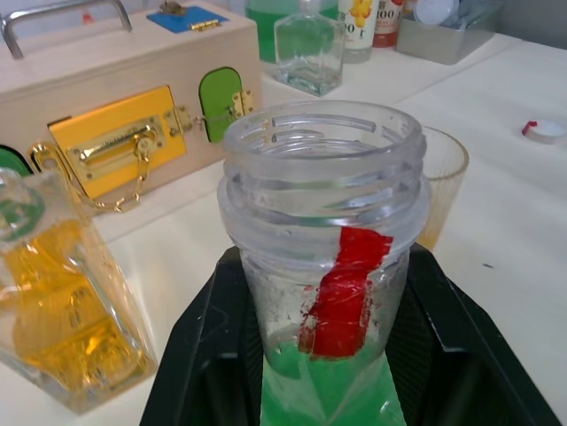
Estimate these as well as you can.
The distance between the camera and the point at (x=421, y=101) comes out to 0.468 m.
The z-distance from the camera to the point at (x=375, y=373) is 0.074 m.
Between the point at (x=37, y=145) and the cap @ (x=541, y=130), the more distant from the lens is the cap @ (x=541, y=130).
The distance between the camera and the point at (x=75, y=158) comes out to 0.283 m.
